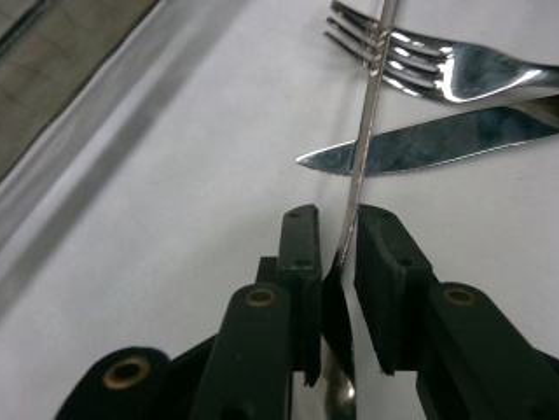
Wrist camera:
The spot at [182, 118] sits 124 mm from the camera.
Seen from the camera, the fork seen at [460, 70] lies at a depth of 126 mm.
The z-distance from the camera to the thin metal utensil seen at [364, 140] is 122 mm.
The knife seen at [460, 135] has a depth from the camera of 121 mm.
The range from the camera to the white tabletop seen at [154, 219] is 118 mm.
